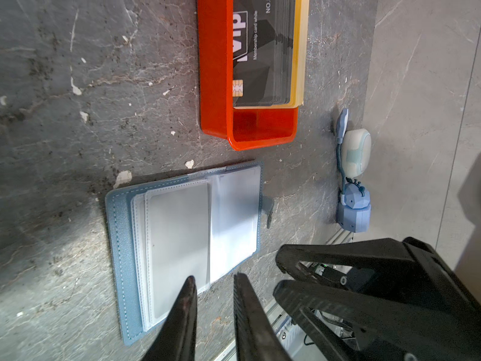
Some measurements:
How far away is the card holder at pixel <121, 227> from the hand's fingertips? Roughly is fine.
7cm
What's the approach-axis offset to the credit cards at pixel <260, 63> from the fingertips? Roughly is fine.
11cm
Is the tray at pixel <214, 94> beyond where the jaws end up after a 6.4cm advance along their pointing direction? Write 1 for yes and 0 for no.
1
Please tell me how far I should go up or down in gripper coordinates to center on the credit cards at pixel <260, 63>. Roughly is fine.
up 9cm
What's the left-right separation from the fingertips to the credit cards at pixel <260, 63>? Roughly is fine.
right 3cm
